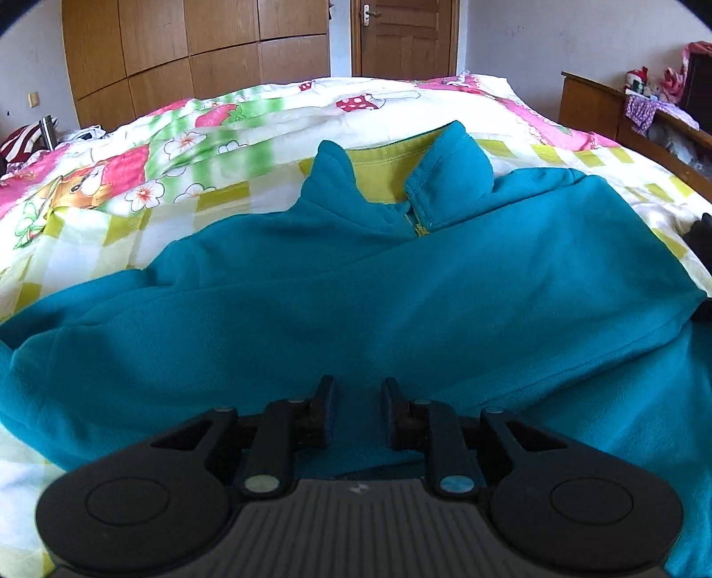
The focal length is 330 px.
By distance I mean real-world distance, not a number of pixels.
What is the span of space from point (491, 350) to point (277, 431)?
11.1 cm

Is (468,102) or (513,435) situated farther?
(468,102)

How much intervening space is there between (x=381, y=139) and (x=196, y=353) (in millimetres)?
323

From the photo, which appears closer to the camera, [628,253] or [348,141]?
[628,253]

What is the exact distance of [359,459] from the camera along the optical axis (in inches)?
4.52

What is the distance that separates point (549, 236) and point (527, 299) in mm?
65

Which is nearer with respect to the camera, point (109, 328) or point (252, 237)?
point (109, 328)

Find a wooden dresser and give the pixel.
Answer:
(618,110)

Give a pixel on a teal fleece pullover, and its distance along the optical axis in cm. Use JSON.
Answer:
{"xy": [400, 284], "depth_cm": 17.6}

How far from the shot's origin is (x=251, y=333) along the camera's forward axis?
0.516 ft

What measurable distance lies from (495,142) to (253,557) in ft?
1.541

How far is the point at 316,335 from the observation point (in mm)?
159

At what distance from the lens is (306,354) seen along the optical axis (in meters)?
0.153

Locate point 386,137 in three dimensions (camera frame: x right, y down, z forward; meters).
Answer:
(0.034, -0.205, 0.358)

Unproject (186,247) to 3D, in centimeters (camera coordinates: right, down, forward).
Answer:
(-11.9, -4.3, 20.7)

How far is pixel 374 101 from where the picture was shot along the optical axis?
1.325 ft

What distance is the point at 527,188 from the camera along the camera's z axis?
8.99 inches

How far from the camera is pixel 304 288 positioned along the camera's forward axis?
0.176m

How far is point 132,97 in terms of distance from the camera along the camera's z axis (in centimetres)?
133.6
